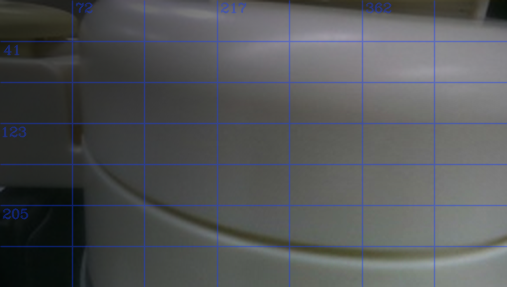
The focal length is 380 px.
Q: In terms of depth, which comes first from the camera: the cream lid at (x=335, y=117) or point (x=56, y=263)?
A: That would be the cream lid at (x=335, y=117).
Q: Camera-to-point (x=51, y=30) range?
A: Point (x=51, y=30) sits about 6.0 centimetres away.
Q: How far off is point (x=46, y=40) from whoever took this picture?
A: About 6.2 centimetres from the camera.
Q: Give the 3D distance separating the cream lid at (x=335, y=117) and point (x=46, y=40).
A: It comes to 5.1 centimetres.
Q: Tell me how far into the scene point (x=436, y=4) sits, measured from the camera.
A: Its depth is about 5.6 centimetres.
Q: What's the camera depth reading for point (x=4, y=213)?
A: I'd say 6.1 centimetres.
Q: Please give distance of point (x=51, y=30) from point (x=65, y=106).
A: I get 1.3 centimetres.
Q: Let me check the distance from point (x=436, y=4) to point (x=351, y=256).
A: approx 3.9 centimetres
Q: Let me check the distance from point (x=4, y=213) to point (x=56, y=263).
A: I get 1.3 centimetres.
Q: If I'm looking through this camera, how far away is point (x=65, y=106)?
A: Maybe 5.9 centimetres.
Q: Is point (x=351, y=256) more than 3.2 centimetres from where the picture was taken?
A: Yes
